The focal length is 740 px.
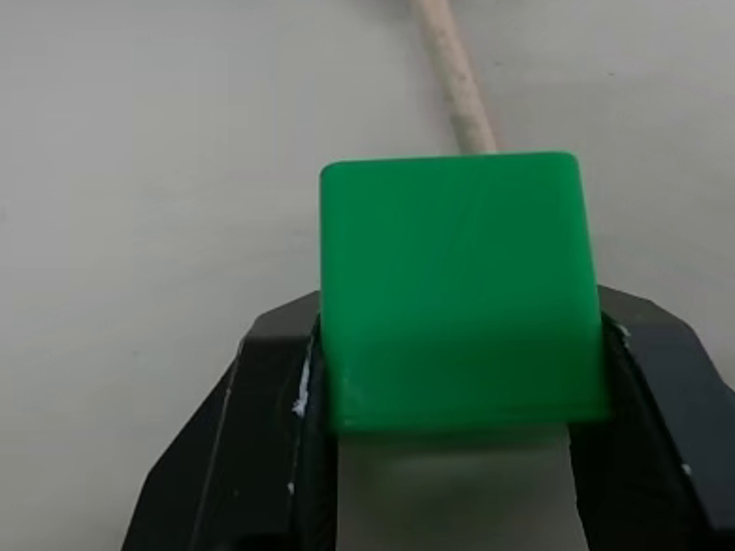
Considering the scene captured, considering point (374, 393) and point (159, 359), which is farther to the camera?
point (159, 359)

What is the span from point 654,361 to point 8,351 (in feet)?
0.269

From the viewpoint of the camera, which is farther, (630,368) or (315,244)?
(315,244)

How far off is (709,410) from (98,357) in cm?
7.5

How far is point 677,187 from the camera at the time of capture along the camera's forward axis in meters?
0.101

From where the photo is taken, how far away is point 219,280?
0.332 ft

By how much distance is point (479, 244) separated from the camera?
76mm

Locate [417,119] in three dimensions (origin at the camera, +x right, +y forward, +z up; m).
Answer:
(0.007, 0.105, 0.022)

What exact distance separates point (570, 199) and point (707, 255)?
31 millimetres

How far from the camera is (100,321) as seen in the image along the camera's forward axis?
3.97 inches

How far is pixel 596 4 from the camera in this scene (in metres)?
0.110

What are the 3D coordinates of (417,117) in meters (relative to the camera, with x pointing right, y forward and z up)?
(0.007, 0.105, 0.023)

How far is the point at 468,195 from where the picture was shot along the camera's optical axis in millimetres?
78

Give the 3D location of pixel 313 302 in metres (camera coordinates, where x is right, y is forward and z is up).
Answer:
(-0.006, 0.085, -0.003)

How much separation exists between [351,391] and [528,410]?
0.056 feet

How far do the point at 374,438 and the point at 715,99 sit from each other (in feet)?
0.231

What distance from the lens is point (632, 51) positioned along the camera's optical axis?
4.22 inches

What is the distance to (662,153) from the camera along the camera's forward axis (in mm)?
102

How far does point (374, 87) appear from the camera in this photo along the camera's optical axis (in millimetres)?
108

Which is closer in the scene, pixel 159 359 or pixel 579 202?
pixel 579 202
